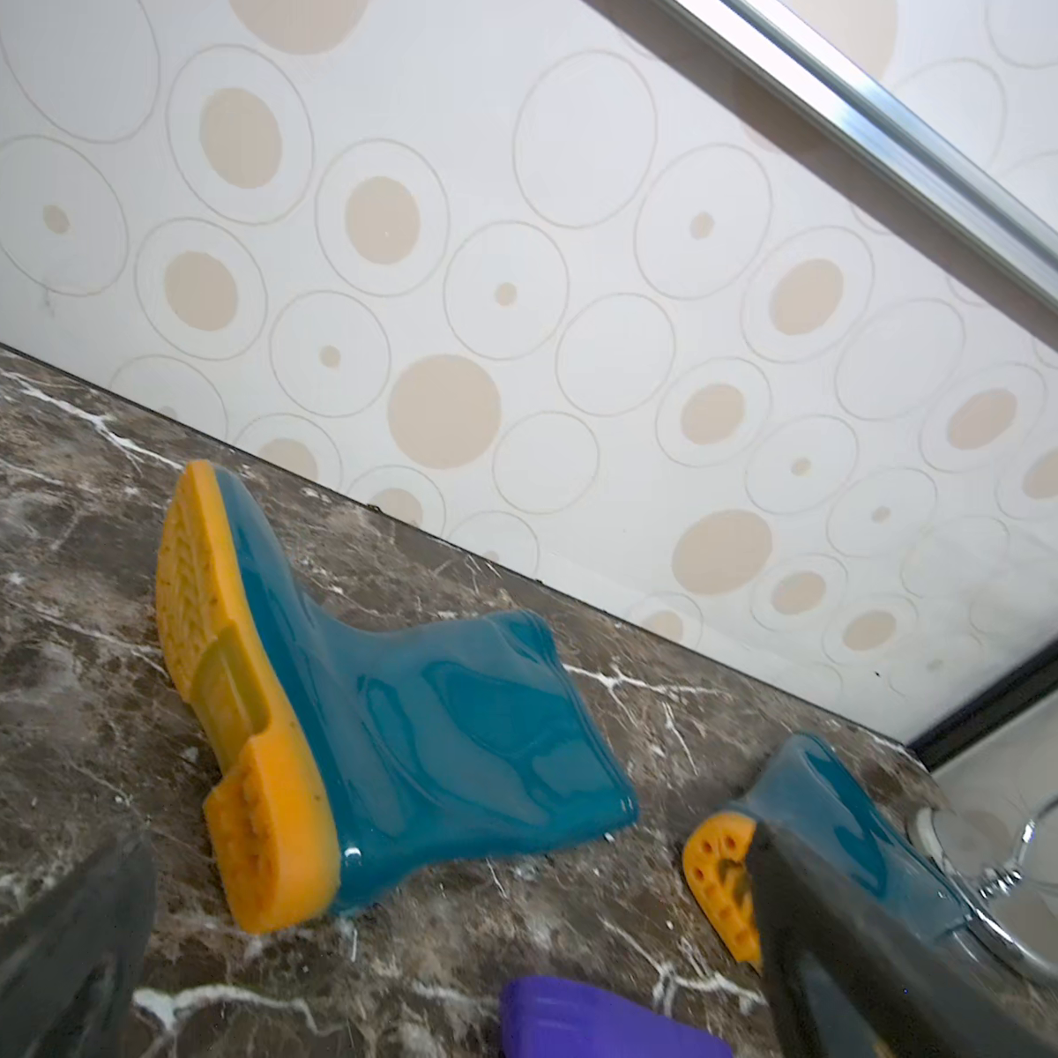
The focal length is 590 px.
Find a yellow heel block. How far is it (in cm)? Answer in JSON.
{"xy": [269, 809], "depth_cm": 24.2}
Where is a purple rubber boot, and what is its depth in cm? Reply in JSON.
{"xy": [562, 1019], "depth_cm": 25.8}
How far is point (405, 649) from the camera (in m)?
0.369
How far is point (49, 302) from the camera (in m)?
0.484
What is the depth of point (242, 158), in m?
0.435
